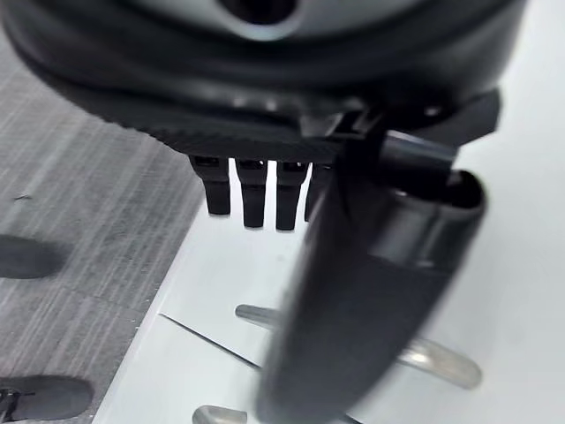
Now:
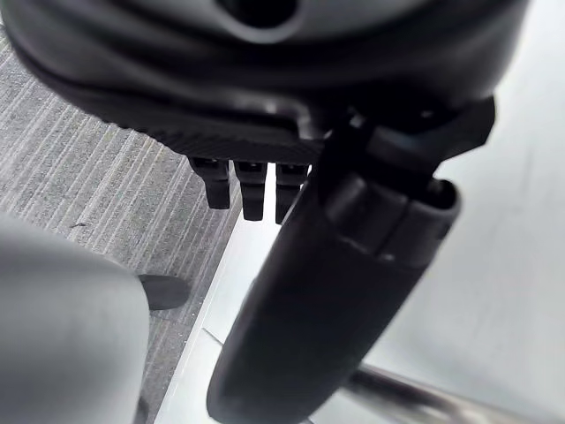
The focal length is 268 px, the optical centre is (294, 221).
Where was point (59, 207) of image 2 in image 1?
[2, 176]
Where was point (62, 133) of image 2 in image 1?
[11, 98]
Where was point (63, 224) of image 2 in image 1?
[5, 195]
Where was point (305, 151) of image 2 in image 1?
on the gripper
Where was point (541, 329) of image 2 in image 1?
hidden
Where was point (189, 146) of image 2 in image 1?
on the gripper
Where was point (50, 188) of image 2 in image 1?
out of view
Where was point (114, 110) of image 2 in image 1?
on the gripper
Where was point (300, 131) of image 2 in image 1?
on the gripper
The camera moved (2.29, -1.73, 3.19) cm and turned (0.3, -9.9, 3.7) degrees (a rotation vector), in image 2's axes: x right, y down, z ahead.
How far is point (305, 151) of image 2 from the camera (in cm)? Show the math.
Same point in image 1: it moves with the camera, so can't triangulate
Estimated depth ≈ 6.3 cm
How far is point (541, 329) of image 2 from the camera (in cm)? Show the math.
Same point in image 1: hidden, so can't triangulate
Estimated depth ≈ 11.8 cm
